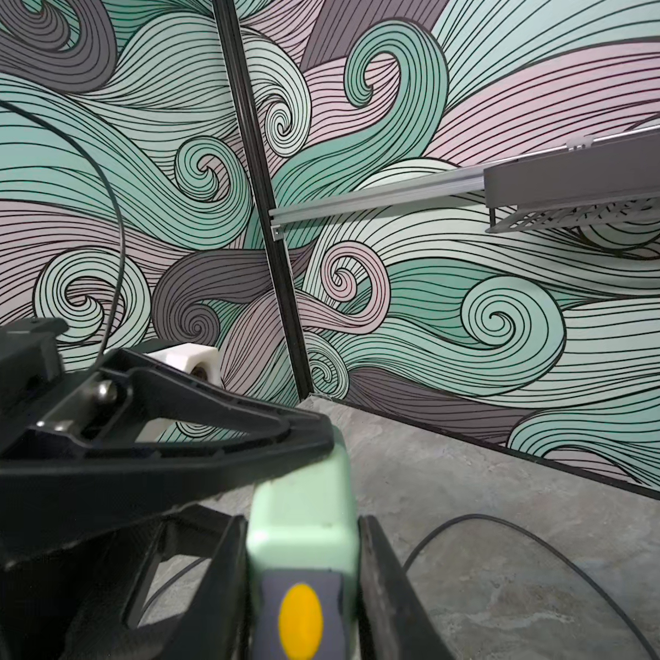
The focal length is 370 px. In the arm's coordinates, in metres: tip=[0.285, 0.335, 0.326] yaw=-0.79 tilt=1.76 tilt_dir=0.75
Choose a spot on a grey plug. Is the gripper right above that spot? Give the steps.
Grey plug: at (301, 619)
Spot straight below the gripper: (299, 537)
Gap right in the image: about 0.002 m
Gap up in the image: about -0.025 m
Image right, in the arm's axes = (cos(yaw), sin(yaw)) = (cos(-0.79), sin(-0.79)) = (0.704, -0.710)
Image up, in the arm's axes = (-sin(yaw), cos(yaw)) = (0.710, 0.704)
Move = gap right * image right + gap up * image up = 0.002 * (0.704, -0.710) + (-0.025) * (0.710, 0.704) = (-0.016, -0.019) m
Goal = tip + move = (0.285, 0.335) + (-0.016, -0.019) = (0.269, 0.316) m
Length of the move = sqrt((-0.016)^2 + (-0.019)^2) = 0.025 m
Lined up (within 0.02 m)? 0.025 >= 0.02, so no
